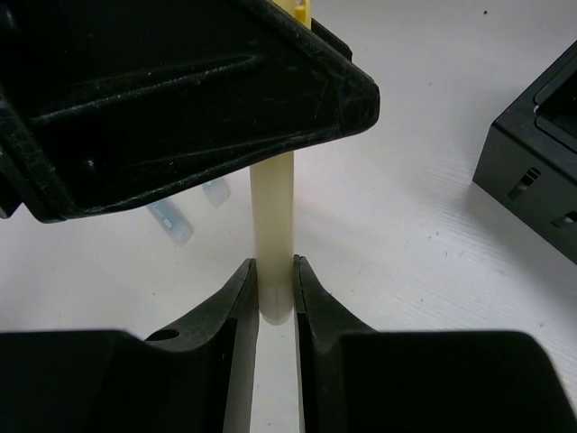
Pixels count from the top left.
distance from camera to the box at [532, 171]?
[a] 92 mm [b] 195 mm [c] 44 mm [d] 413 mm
b

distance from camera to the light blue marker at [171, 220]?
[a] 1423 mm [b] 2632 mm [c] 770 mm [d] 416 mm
d

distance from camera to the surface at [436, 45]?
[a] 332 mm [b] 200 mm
a

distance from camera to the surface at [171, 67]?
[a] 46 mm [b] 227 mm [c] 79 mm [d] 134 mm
c

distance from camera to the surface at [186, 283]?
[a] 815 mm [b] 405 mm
b

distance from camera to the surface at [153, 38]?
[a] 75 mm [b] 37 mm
a

